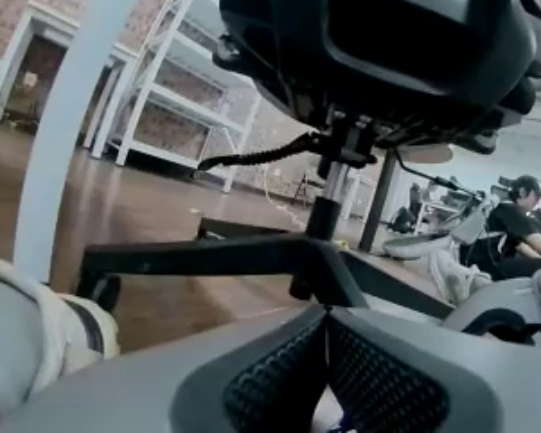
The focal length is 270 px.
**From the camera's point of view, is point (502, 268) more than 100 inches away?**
Nope.

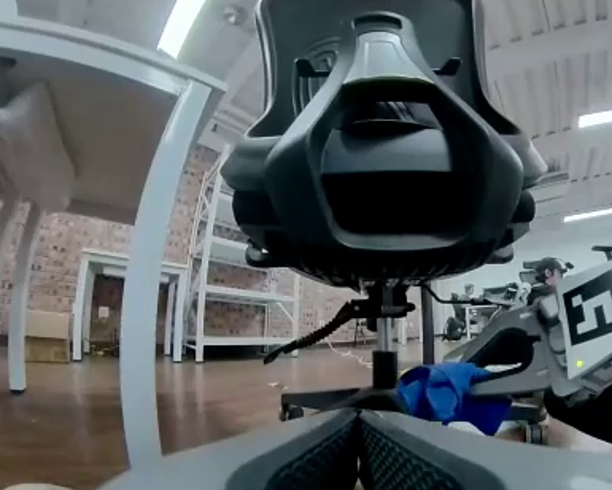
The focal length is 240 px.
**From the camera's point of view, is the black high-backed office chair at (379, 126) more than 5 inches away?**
Yep.

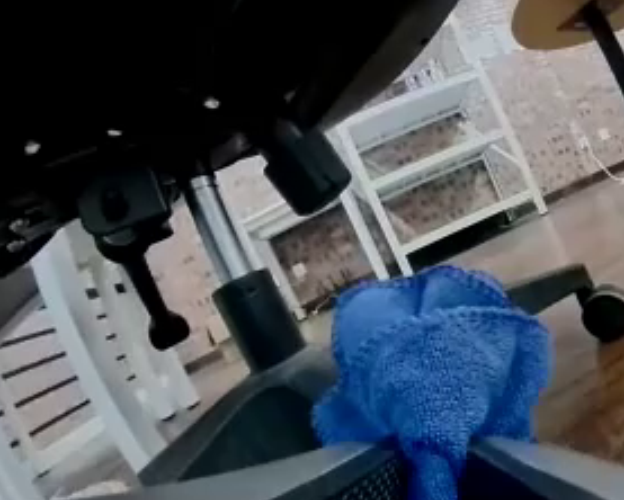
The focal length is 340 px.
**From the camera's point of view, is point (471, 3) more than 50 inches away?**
Yep.

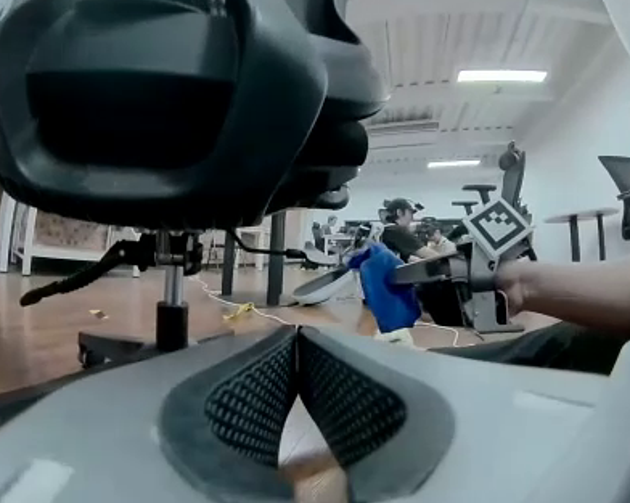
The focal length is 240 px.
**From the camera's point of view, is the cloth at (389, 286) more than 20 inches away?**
Nope.

